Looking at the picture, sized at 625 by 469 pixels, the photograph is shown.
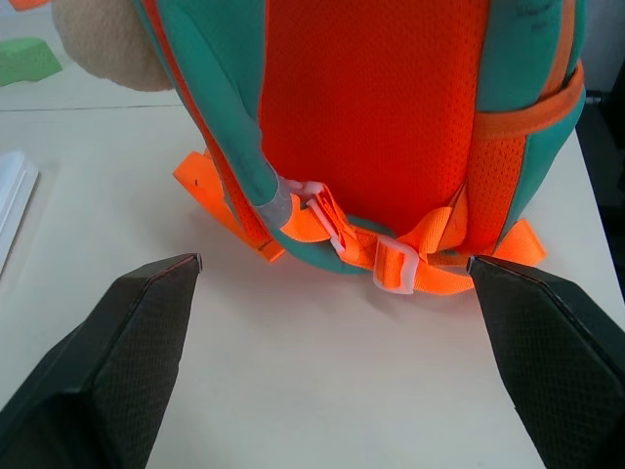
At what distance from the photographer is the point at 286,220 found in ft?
0.555

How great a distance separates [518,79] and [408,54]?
0.036 meters

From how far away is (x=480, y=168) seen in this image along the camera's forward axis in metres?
0.145

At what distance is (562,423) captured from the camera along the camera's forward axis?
65mm

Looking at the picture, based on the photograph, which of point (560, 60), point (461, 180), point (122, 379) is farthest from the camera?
point (461, 180)

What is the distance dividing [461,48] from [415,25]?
0.054ft

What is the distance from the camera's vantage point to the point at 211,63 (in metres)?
0.116

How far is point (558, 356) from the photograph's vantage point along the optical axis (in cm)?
6.6

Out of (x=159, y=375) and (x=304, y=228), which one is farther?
(x=304, y=228)

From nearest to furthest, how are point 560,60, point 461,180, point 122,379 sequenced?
1. point 122,379
2. point 560,60
3. point 461,180

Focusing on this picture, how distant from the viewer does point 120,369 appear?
0.060m

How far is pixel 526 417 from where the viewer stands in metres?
0.075

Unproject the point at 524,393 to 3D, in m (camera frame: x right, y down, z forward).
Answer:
(0.043, 0.032, 0.076)

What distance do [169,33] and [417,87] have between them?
0.275ft

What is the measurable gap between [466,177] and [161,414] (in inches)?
5.38

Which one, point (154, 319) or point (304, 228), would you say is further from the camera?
point (304, 228)

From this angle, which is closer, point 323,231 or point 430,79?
point 430,79

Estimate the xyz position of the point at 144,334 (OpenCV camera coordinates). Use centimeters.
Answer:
(-2.9, 1.8, 6.8)

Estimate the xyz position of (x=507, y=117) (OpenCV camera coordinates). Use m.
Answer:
(0.067, -0.039, 0.128)

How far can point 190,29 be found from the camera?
109mm

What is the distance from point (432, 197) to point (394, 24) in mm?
74

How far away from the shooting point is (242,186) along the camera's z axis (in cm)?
14.9

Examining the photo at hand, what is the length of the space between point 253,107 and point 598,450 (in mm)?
125
